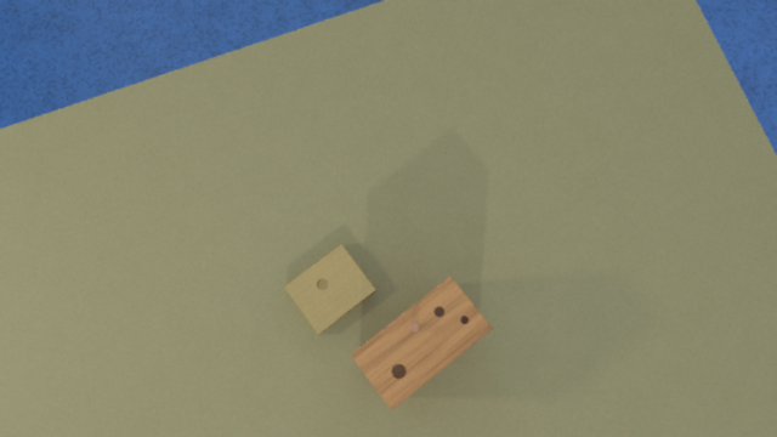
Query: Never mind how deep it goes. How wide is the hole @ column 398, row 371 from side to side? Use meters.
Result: 0.01
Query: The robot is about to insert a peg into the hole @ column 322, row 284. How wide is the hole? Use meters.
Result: 0.01
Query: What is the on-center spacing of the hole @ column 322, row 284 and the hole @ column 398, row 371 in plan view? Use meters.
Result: 0.09
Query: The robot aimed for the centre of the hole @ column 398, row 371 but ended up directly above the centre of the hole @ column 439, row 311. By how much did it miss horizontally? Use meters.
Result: 0.05
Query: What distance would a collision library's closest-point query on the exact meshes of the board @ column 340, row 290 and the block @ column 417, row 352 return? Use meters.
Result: 0.03
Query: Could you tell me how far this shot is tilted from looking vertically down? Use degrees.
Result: 12
